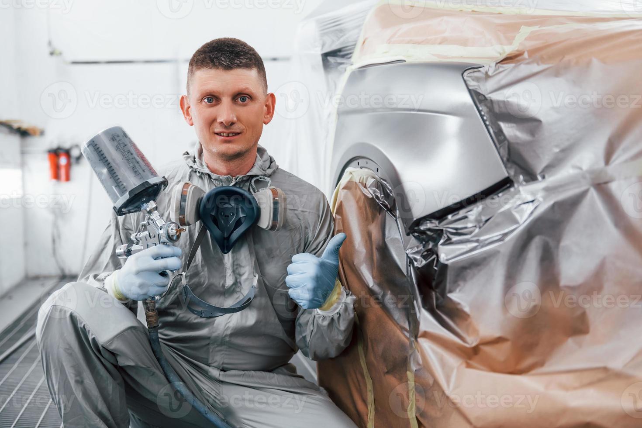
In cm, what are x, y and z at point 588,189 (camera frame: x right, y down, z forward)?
(48, -4, 85)

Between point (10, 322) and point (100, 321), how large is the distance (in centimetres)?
162

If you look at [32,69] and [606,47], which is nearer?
[606,47]

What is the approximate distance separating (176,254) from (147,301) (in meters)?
0.14

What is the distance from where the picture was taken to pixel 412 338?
3.51ft

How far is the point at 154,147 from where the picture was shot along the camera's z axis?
2.56m

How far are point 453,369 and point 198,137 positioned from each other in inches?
35.1

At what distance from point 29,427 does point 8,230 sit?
1.43 metres

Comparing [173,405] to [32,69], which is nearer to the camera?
[173,405]

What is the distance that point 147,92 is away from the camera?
2.50 meters

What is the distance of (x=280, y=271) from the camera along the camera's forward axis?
1.32 meters

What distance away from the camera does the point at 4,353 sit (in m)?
2.01

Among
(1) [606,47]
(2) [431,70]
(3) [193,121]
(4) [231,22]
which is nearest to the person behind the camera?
(1) [606,47]

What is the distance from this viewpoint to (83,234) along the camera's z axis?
2701 millimetres

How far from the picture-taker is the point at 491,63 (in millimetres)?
991

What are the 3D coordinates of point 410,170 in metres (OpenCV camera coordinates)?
(0.22, -0.10, 1.16)

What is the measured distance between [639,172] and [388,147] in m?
0.58

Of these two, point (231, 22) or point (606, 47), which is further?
point (231, 22)

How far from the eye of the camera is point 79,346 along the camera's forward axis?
3.53ft

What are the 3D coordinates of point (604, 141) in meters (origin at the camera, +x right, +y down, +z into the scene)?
(0.50, -0.13, 0.84)

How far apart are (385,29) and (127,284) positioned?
3.24 ft

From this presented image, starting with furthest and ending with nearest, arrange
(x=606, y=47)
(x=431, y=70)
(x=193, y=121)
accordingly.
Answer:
(x=193, y=121) > (x=431, y=70) > (x=606, y=47)

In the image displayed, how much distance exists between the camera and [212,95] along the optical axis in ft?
4.26
